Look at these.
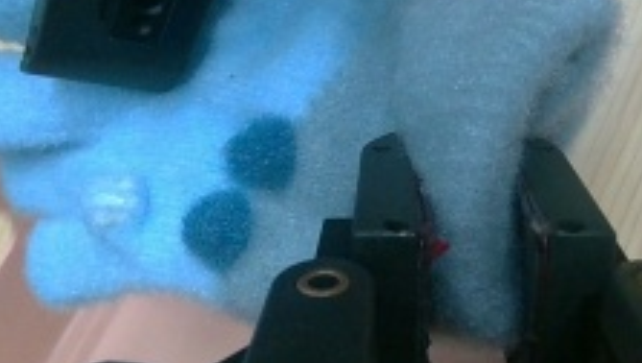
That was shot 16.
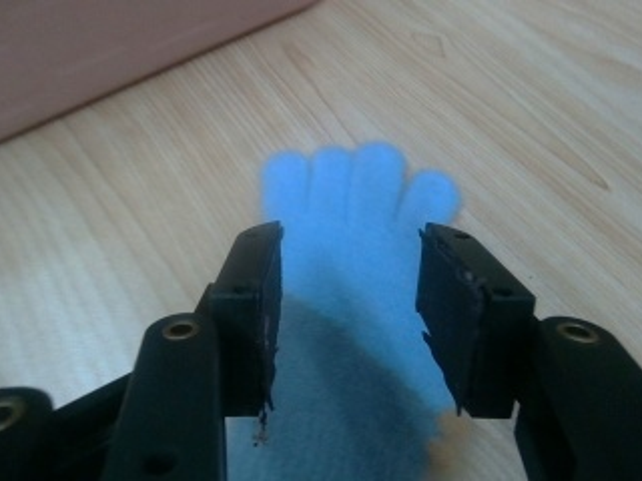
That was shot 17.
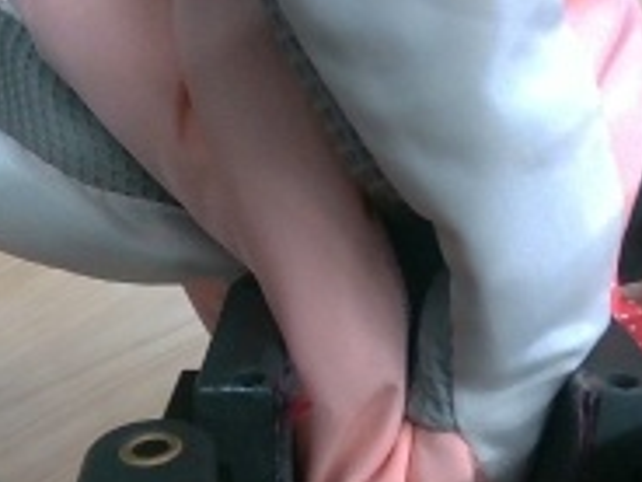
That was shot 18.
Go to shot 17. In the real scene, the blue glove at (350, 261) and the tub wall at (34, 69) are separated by 5.5 in, point to point.
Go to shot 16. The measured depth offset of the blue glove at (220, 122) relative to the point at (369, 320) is 2.6 in.
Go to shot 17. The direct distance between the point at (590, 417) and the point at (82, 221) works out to 6.6 in.
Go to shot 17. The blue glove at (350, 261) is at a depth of 5.5 in.
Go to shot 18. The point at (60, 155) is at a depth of 3.6 in.
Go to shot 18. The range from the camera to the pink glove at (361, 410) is 3.2 in.
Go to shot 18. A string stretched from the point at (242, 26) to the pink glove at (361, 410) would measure 1.7 in.
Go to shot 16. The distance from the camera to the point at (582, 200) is 3.1 in.
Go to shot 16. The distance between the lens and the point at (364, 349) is 2.4 in.
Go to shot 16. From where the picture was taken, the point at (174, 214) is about 4.9 in away.
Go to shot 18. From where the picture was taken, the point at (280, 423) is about 3.1 in away.
